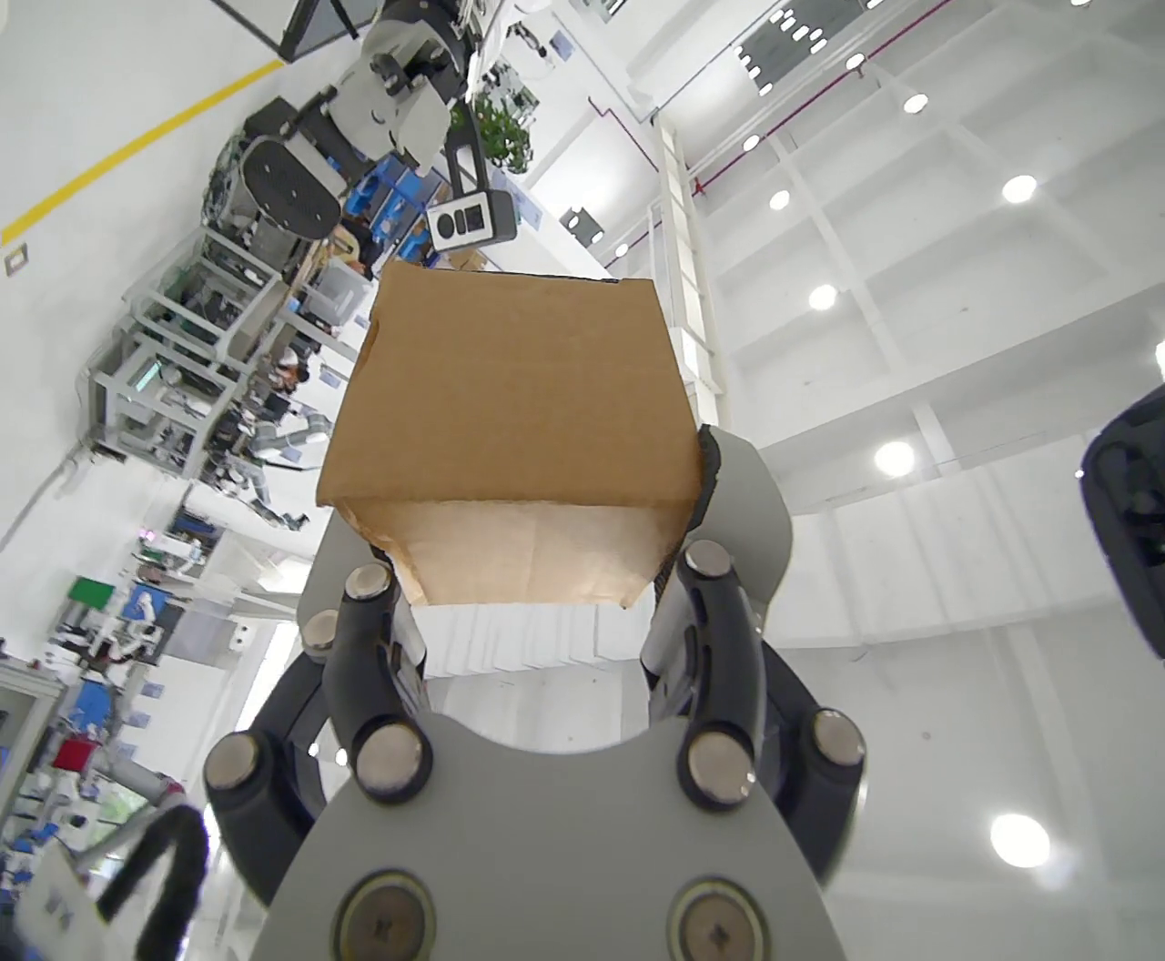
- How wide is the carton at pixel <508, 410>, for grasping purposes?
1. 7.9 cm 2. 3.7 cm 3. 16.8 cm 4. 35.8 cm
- 1.
